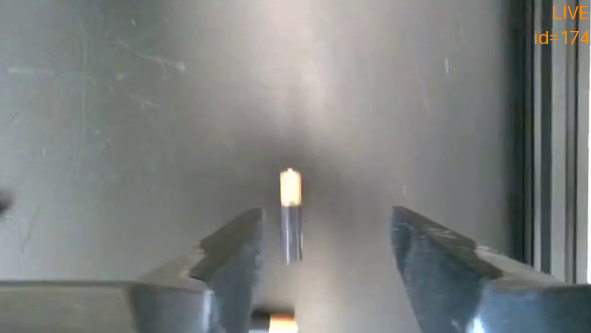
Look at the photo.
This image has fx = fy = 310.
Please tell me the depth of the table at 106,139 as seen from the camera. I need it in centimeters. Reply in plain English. The depth of the table at 106,139 is 15.2 centimeters.
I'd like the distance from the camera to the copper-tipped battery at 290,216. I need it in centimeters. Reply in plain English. The distance between the camera and the copper-tipped battery at 290,216 comes out to 15.8 centimeters.
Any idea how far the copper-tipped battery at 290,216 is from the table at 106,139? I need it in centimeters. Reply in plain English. The copper-tipped battery at 290,216 and the table at 106,139 are 10.0 centimeters apart.
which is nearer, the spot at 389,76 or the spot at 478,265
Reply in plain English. Comparing the spot at 389,76 with the spot at 478,265, the nearer to the camera is the spot at 478,265.
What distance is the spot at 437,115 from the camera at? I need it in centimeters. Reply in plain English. The camera depth at the spot at 437,115 is 16.6 centimeters.
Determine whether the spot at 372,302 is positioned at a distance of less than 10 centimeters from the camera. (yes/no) no
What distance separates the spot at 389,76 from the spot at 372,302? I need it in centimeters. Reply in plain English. Measured in 3D, the distance from the spot at 389,76 to the spot at 372,302 is 12.3 centimeters.
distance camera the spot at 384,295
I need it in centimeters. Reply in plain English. The distance between the camera and the spot at 384,295 comes out to 16.6 centimeters.
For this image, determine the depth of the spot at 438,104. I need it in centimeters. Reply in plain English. In this image, the depth of the spot at 438,104 is roughly 16.6 centimeters.
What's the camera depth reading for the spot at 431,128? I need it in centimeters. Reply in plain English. The z-distance from the camera to the spot at 431,128 is 16.6 centimeters.
